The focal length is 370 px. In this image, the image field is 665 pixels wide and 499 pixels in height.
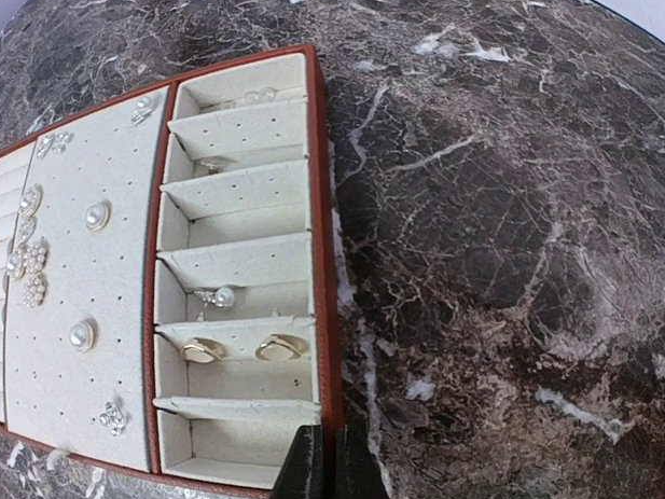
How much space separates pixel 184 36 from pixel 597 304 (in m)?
0.24

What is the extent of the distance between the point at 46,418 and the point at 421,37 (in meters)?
0.23

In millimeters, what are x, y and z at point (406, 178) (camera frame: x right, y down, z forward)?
(27, -26, 131)

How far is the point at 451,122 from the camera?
0.439ft

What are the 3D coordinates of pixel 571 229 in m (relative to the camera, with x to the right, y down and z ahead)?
(0.087, -0.008, 0.116)

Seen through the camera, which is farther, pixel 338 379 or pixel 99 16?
pixel 99 16

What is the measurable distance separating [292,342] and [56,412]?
9.6 cm

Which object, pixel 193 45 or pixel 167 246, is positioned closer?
pixel 167 246

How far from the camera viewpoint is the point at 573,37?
136mm

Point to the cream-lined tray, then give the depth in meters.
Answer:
(324, 262), 0.103 meters

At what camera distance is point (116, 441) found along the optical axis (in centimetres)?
9.5

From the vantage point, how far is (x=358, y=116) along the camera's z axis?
14.0 cm

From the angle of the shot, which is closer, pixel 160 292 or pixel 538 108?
pixel 160 292

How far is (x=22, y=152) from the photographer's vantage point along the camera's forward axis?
0.14 m

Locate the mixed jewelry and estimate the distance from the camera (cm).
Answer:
(30, 257), 12.0 cm

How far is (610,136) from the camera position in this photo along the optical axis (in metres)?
0.12

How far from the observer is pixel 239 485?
88 mm

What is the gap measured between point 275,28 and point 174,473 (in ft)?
0.64

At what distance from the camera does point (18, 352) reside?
0.361 ft
